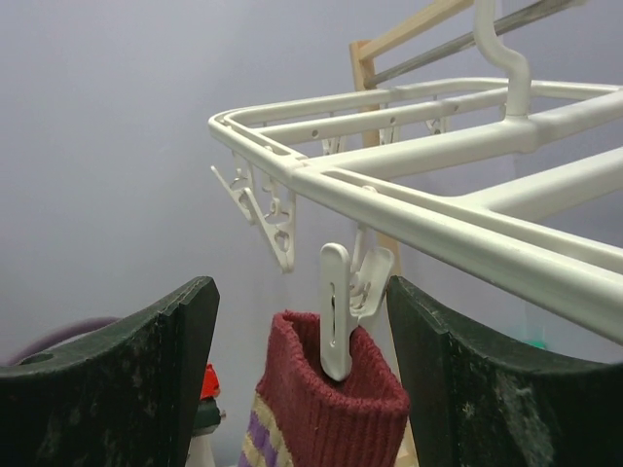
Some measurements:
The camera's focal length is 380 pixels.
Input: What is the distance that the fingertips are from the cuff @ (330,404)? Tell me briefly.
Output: About 4.7 cm from the cuff @ (330,404).
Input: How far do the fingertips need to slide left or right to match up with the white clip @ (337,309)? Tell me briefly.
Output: 1.4 cm right or so.
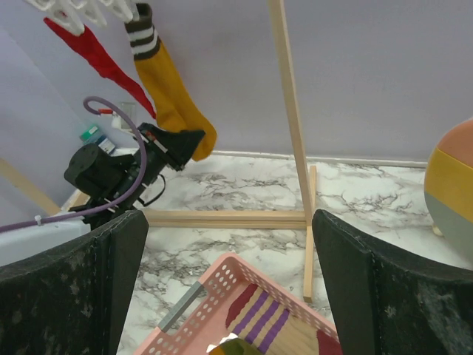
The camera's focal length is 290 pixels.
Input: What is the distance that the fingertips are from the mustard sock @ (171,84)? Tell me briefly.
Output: About 39.3 cm from the mustard sock @ (171,84).
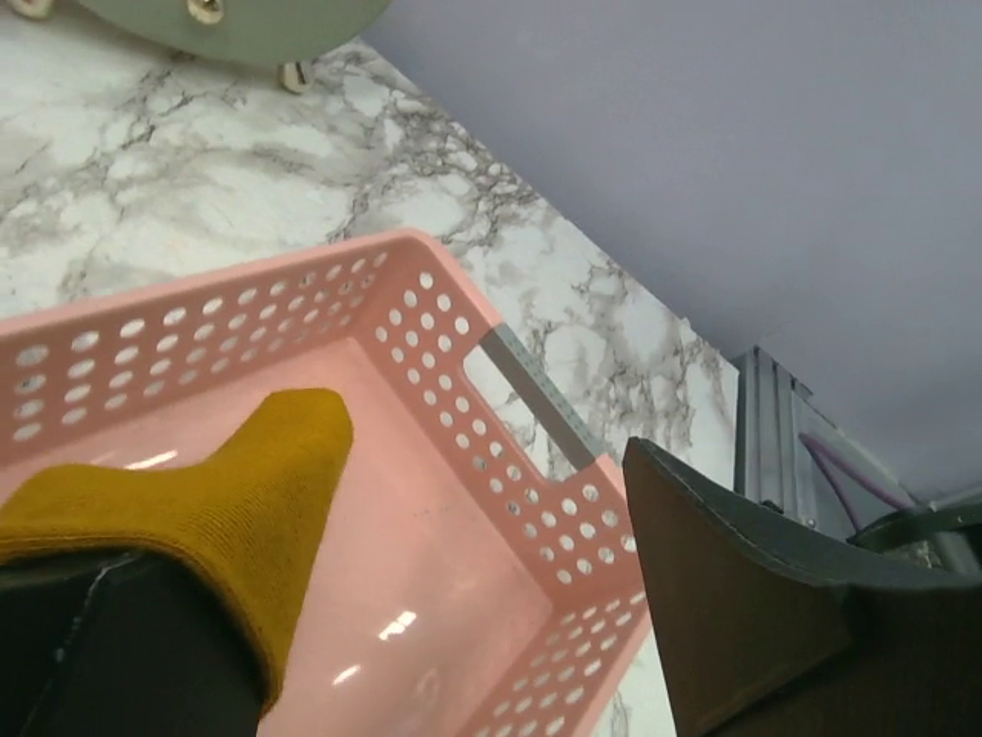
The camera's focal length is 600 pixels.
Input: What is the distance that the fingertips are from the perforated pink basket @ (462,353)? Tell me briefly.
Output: About 15.9 cm from the perforated pink basket @ (462,353).
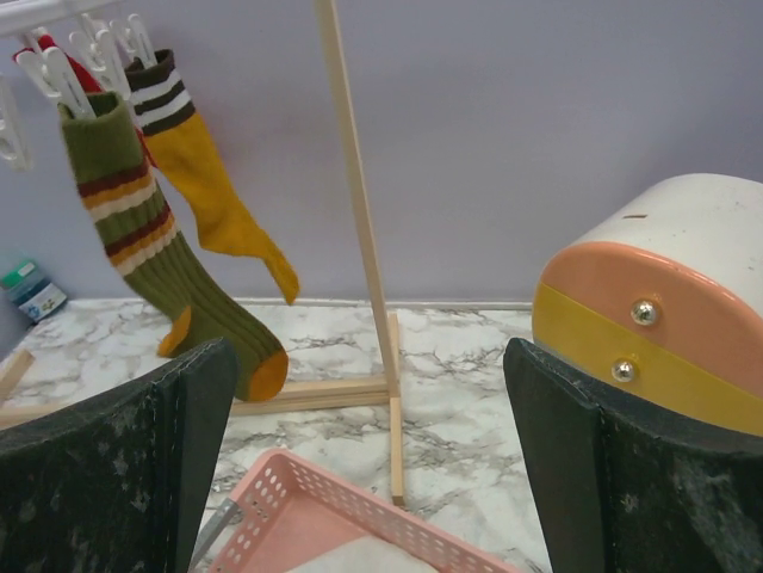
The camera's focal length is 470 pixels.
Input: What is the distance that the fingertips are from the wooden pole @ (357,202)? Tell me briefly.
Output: About 26.1 cm from the wooden pole @ (357,202).
